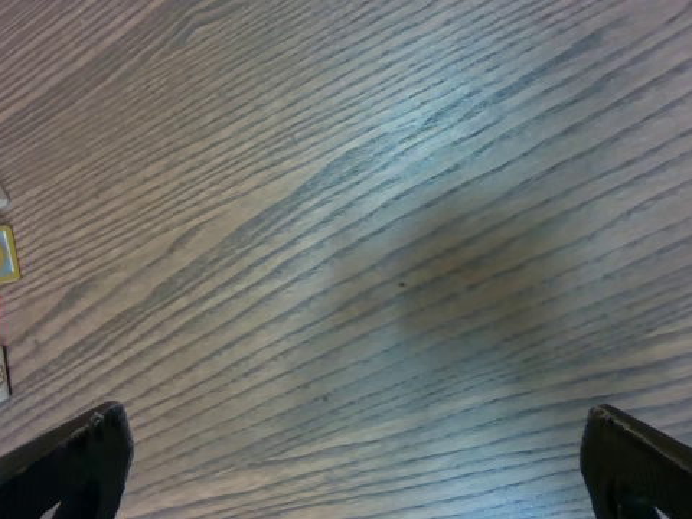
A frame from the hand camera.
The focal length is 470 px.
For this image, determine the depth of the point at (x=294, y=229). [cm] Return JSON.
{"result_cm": 21.5}
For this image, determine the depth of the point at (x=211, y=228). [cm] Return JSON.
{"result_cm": 22.5}
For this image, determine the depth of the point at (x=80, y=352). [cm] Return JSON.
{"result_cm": 25.1}
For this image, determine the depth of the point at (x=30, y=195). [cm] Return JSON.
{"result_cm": 24.7}
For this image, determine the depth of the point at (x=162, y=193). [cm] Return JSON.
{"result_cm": 22.9}
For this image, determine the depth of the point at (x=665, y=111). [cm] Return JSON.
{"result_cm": 17.5}
